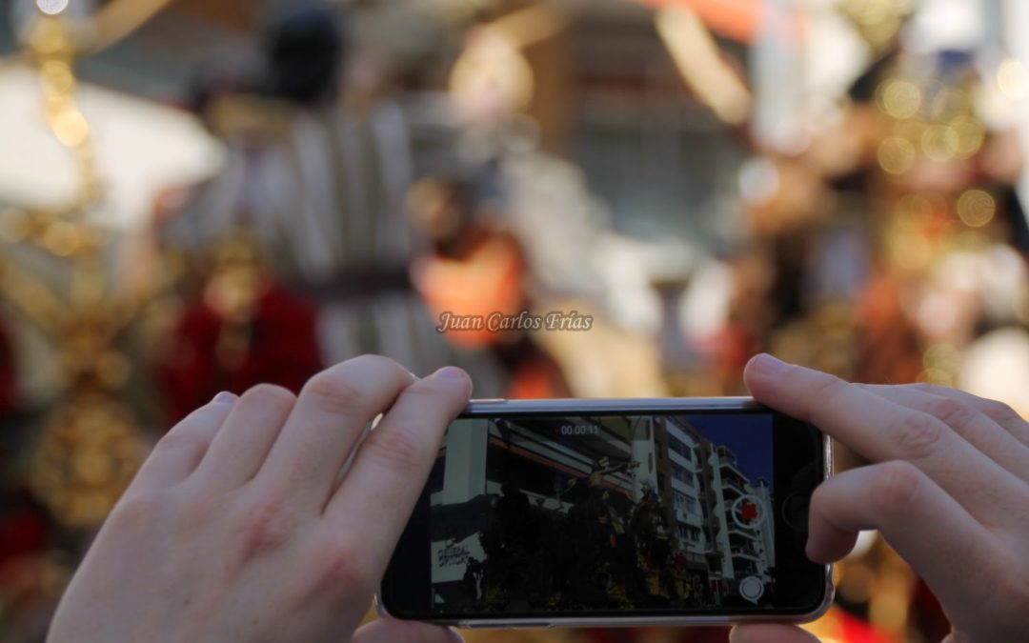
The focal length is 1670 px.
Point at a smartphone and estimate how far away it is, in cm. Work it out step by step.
Pixel: (615, 518)
Edges: (401, 537), (809, 503)
Apparent size = √((809 - 401)² + (537 - 503)²) = 409 px
Real size ≈ 12.6 cm
Depth = focal length × real size / apparent size = 1670 × 12.6 / 409 = 51.4 cm
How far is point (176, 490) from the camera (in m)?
0.473
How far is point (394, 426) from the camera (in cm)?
48.0
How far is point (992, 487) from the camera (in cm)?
47.0
